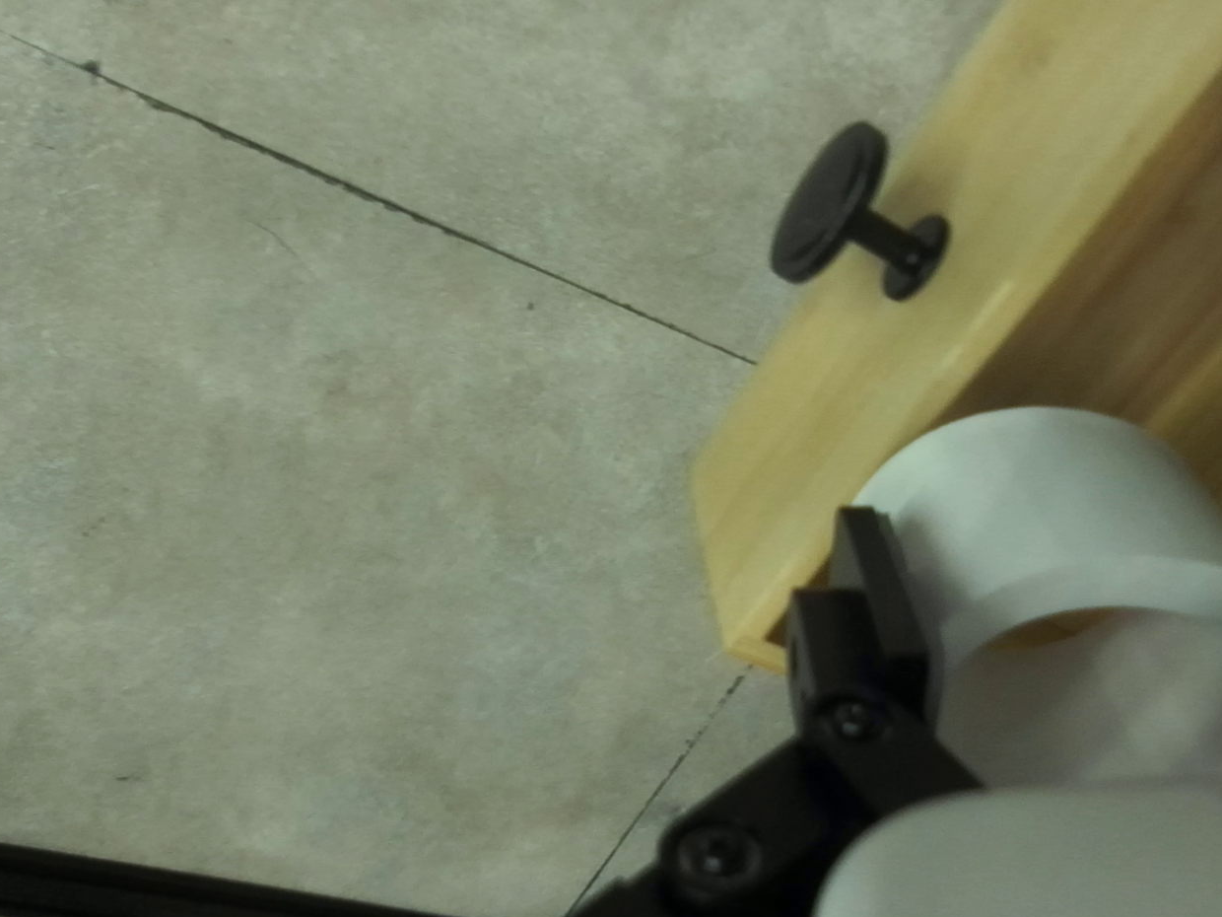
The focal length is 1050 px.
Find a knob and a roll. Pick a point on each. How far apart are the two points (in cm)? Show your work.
Knob: pixel (828, 220), depth ≈ 18.1 cm
Roll: pixel (1129, 652), depth ≈ 17.4 cm
Offset in the image plane ≈ 8.8 cm
Depth offset = 18.1 − 17.4 = 0.7 cm
Distance = √(offset in the image plane² + depth offset²) = √(8.8² + 0.7²) = 8.8 cm
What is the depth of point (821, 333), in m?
0.225
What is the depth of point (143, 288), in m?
0.292
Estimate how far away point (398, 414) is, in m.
0.328
